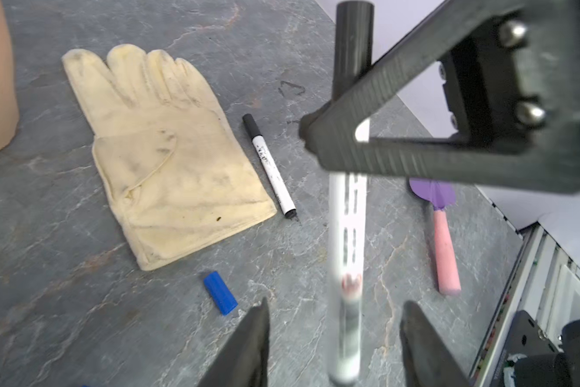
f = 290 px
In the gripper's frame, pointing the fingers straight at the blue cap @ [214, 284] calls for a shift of 9.6 centimeters to the left and 11.8 centimeters down.
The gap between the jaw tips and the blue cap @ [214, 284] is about 19.4 centimeters.
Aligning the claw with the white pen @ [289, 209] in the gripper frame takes 3.9 centimeters to the left and 10.5 centimeters down.
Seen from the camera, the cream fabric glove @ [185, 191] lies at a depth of 29.0 centimeters.
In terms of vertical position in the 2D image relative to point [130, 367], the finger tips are further up.
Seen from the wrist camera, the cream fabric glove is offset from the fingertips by 13.8 centimeters to the left.
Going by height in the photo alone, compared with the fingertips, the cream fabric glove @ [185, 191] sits higher.
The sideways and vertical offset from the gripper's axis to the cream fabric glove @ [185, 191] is 13.8 centimeters to the left and 7.1 centimeters down.
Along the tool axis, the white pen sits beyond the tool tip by 20.1 centimeters.
